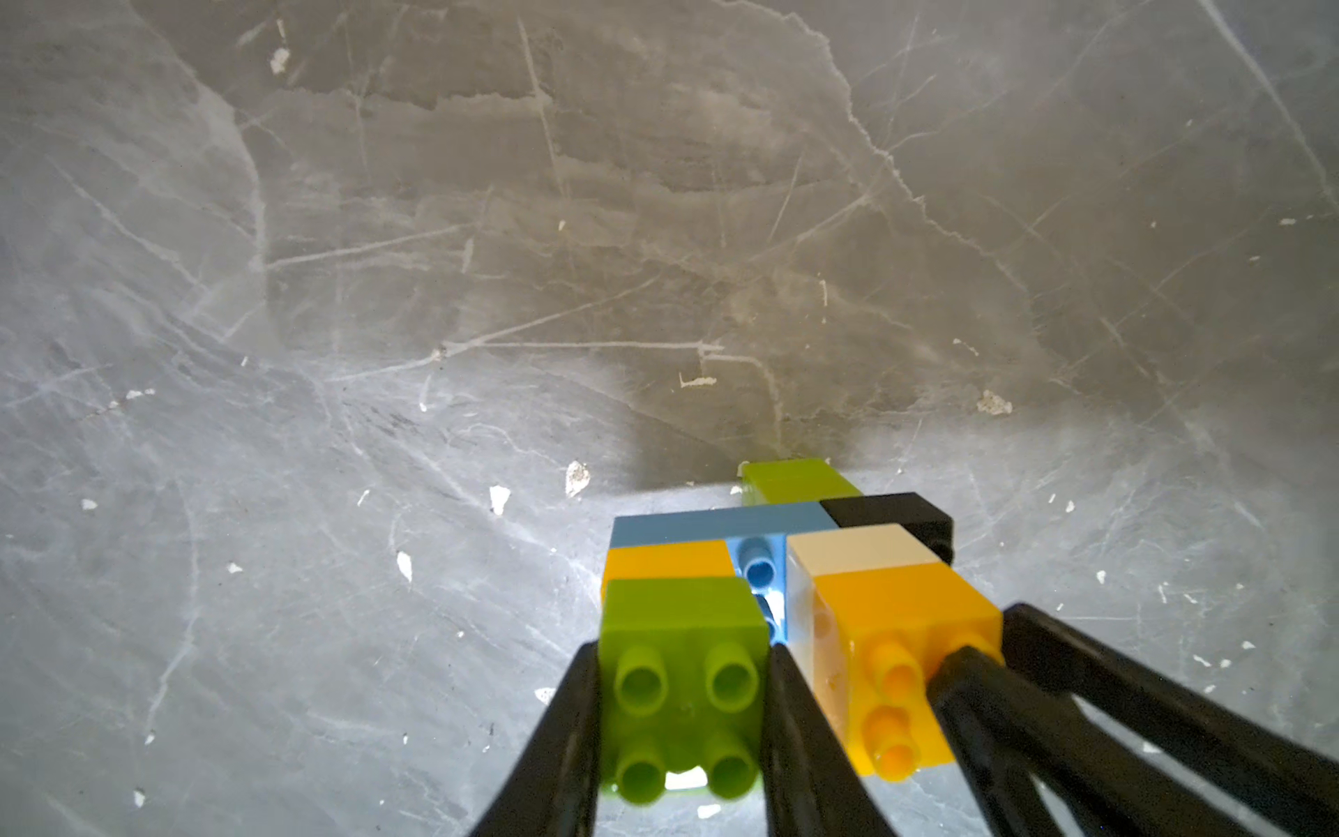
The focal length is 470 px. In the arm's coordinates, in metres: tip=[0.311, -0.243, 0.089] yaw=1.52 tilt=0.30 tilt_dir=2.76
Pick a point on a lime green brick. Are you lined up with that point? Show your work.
Lime green brick: at (681, 629)
Where the gripper would land: (674, 670)
Offset right in the picture ≈ 0.000 m
Offset up in the picture ≈ 0.015 m
Picture right, in the arm's axes = (cos(yaw), sin(yaw)) = (cos(1.52), sin(1.52)) = (0.051, 0.999)
Picture up, in the arm's axes = (-sin(yaw), cos(yaw)) = (-0.999, 0.051)
Move = offset right * picture right + offset up * picture up = 0.000 * (0.051, 0.999) + 0.015 * (-0.999, 0.051) = (-0.015, 0.001) m
Goal = tip + move = (0.311, -0.243) + (-0.015, 0.001) = (0.296, -0.242) m
Length of the move = sqrt((-0.015)^2 + 0.001^2) = 0.015 m
Lined up (within 0.02 m)? 0.015 < 0.02, so yes
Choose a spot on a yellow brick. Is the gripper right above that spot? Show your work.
Yellow brick: at (699, 559)
Where the gripper would land: (674, 670)
Offset right in the picture ≈ 0.008 m
Offset up in the picture ≈ 0.012 m
Picture right, in the arm's axes = (cos(yaw), sin(yaw)) = (cos(1.52), sin(1.52)) = (0.051, 0.999)
Picture up, in the arm's axes = (-sin(yaw), cos(yaw)) = (-0.999, 0.051)
Move = offset right * picture right + offset up * picture up = 0.008 * (0.051, 0.999) + 0.012 * (-0.999, 0.051) = (-0.012, 0.009) m
Goal = tip + move = (0.311, -0.243) + (-0.012, 0.009) = (0.299, -0.234) m
Length of the move = sqrt((-0.012)^2 + 0.009^2) = 0.015 m
Lined up (within 0.02 m)? 0.015 < 0.02, so yes
